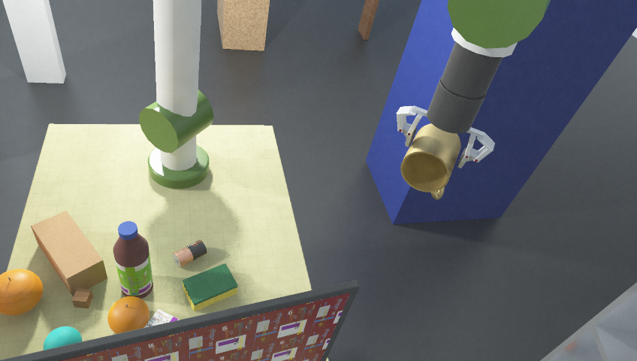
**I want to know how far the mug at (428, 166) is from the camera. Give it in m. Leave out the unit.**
0.779

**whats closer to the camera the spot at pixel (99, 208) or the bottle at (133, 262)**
bottle at (133, 262)

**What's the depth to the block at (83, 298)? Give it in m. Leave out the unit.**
0.813

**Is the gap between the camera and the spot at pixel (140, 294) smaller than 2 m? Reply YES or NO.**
YES.

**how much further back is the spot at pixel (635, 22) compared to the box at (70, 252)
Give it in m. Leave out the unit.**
0.677

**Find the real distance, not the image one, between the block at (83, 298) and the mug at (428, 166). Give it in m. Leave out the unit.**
0.662

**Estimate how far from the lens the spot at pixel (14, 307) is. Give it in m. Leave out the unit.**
0.757

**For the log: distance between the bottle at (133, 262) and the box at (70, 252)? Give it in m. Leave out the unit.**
0.153

